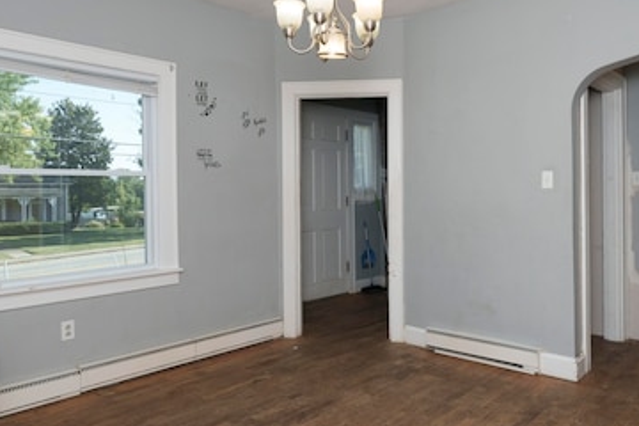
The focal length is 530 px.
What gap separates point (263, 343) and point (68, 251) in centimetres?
168

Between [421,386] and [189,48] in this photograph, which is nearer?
[421,386]

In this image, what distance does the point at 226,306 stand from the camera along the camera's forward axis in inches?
175

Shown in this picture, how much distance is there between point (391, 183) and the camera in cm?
446

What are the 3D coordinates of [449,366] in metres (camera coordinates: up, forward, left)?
(-1.13, 3.85, -0.98)

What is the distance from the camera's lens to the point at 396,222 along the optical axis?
448cm

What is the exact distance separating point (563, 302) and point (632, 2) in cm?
199

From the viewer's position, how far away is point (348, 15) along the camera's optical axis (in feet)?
13.7

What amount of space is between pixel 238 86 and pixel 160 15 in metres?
0.78

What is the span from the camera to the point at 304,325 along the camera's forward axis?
513 centimetres

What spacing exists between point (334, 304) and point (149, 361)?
244 cm

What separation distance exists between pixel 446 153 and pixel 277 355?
81.7 inches

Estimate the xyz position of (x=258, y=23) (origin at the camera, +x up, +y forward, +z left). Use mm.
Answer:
(1619, 4561, 499)

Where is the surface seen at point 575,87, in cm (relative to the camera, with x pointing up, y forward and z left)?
(84, 333, -173)

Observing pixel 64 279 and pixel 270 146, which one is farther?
pixel 270 146

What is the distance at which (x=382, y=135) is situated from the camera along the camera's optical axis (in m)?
7.02

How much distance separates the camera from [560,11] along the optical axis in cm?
338

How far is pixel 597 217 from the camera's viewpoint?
171 inches

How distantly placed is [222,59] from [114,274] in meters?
1.83

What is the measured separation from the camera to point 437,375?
3674 millimetres
